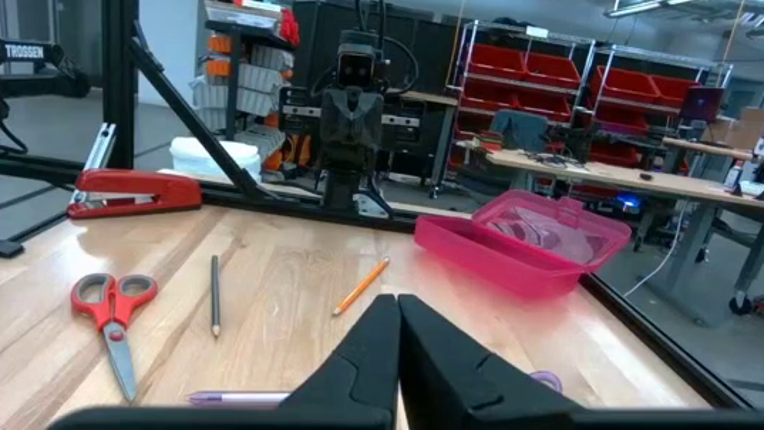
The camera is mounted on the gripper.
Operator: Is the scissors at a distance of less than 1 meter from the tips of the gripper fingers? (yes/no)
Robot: yes
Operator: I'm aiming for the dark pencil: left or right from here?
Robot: left
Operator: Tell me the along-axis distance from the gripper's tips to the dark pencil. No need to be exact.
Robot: 0.38 meters
